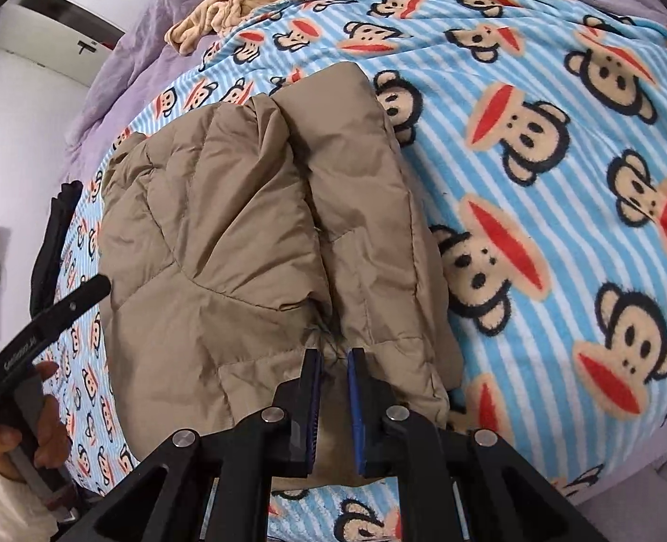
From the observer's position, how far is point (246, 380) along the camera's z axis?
4.77 inches

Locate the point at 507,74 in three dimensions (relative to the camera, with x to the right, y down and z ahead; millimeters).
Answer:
(132, -152, 151)

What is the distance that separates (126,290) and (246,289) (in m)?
0.111

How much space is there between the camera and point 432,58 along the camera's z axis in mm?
176

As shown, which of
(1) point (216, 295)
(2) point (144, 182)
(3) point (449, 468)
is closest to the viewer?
(3) point (449, 468)

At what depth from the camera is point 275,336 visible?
0.124 metres

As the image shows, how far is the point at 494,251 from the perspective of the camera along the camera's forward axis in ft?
0.480

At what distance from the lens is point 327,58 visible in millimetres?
229

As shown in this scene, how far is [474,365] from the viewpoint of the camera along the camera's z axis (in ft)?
0.452

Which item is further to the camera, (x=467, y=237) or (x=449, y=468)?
(x=467, y=237)

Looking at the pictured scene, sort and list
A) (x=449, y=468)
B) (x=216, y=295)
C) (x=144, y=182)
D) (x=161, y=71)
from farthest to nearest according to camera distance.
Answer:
(x=161, y=71)
(x=144, y=182)
(x=216, y=295)
(x=449, y=468)

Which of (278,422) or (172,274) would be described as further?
(172,274)

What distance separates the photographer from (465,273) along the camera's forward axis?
0.154 m

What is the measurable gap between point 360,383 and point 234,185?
113mm

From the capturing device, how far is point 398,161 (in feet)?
0.415

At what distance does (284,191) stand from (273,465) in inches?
4.77

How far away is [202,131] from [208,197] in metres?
0.057

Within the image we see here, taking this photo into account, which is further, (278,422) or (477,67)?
(477,67)

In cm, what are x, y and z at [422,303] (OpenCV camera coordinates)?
(3.7, 1.3, 11.4)

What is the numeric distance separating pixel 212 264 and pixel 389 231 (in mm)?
89

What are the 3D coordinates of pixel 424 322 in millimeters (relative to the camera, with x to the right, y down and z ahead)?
(38, 21, 113)

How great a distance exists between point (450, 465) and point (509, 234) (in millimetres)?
131

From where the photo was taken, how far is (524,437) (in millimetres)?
109
